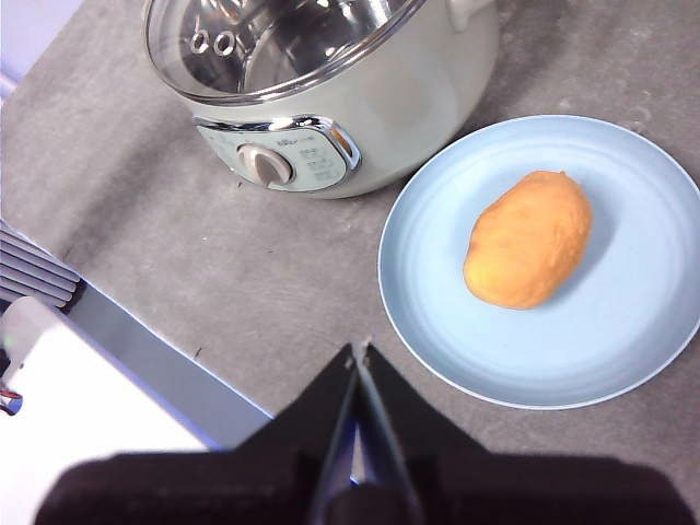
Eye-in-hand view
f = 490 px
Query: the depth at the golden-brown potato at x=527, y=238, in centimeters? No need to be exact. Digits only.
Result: 28
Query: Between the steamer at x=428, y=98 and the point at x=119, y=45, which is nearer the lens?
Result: steamer at x=428, y=98
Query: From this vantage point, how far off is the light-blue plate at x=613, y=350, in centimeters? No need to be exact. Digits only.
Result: 29
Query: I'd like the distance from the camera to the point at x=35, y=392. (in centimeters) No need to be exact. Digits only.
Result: 45
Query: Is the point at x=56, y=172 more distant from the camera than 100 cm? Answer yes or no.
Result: no
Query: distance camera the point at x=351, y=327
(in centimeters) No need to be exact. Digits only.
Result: 36
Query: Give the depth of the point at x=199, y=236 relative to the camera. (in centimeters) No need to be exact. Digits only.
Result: 46
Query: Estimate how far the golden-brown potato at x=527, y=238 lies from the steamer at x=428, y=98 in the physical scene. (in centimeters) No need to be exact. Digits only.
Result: 12
